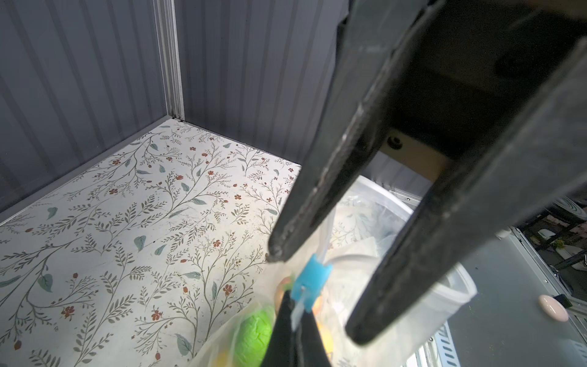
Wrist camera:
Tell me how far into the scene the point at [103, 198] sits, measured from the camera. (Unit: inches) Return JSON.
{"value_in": 16.6}
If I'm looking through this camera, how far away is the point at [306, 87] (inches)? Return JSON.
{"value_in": 23.4}
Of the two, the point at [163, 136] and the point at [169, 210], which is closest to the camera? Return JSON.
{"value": "point at [169, 210]"}
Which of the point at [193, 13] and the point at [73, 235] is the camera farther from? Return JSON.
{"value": "point at [193, 13]"}
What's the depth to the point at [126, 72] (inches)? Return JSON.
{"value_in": 20.3}
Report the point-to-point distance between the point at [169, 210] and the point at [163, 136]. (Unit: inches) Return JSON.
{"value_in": 10.5}
